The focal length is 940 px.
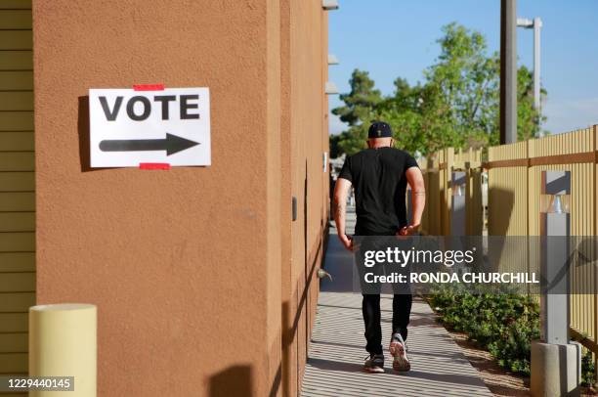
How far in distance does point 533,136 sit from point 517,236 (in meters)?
41.8

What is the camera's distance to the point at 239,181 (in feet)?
14.2

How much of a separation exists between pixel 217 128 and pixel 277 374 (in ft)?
4.77

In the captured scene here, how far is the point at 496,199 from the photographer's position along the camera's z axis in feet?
41.3

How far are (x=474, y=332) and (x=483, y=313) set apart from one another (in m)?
0.90

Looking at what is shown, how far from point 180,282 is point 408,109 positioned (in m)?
47.9

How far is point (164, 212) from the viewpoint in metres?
4.36

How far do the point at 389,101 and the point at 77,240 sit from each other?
50.4 meters

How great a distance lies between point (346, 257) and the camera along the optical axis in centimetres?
1808

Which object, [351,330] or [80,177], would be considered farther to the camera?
[351,330]

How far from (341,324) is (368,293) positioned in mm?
2682

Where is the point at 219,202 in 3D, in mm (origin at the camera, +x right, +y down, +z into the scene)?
(-370, 20, 4340)

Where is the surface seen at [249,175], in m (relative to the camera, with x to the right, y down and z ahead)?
(-0.23, -0.11, 4.32)

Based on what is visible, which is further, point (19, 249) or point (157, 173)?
point (19, 249)

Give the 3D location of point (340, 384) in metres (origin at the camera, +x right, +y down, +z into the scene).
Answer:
(0.32, 1.41, 7.10)

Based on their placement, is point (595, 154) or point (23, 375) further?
point (595, 154)

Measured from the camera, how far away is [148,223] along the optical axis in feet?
14.3

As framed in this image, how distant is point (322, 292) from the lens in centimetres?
1305

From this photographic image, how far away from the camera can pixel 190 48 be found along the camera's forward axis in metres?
4.32

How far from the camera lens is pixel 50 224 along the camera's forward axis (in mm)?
4336

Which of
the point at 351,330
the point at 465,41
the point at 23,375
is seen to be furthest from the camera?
the point at 465,41

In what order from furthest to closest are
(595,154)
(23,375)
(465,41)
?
(465,41)
(595,154)
(23,375)

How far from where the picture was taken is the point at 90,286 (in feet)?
14.2
